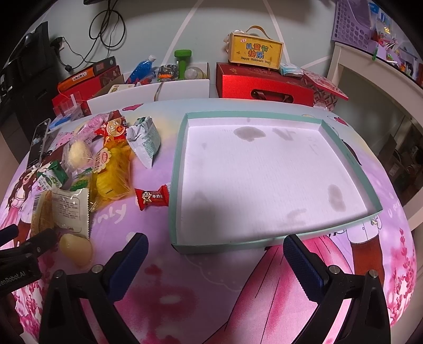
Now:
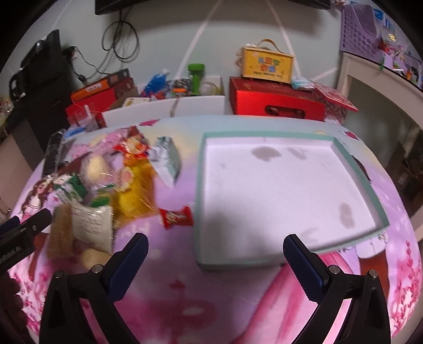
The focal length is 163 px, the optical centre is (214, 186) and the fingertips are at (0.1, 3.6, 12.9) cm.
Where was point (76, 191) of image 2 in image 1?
[56, 177]
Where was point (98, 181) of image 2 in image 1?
[79, 166]
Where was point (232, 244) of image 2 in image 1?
[212, 226]
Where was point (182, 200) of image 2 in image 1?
[160, 181]
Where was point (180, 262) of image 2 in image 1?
[156, 245]
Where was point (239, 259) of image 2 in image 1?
[219, 241]
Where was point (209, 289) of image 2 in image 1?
[187, 275]
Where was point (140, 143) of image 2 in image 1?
[120, 125]
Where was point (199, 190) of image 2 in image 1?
[177, 169]
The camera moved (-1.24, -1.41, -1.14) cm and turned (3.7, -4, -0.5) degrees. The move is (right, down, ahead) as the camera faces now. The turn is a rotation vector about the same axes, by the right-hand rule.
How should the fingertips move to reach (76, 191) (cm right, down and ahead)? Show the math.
Match in image 1: (56, 177)
Lens distortion: too large to triangulate
Depth ≈ 19.7 cm
Right of the camera ≈ -22.5 cm
Down from the camera ≈ 0.8 cm
Offset = (right, down, depth) - fingertips = (-22.5, 0.8, 19.7) - (0.1, 3.6, 12.9) = (-22.6, -2.8, 6.8) cm
Would closing now pinch that exact spot? no
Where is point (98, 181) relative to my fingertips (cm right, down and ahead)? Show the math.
Match in image 1: (79, 166)
Lens distortion: too large to triangulate
Depth ≈ 24.0 cm
Right of the camera ≈ -20.8 cm
Down from the camera ≈ -0.9 cm
Offset = (right, down, depth) - fingertips = (-20.8, -0.9, 24.0) - (0.1, 3.6, 12.9) = (-20.9, -4.5, 11.1) cm
Would closing now pinch that exact spot? no
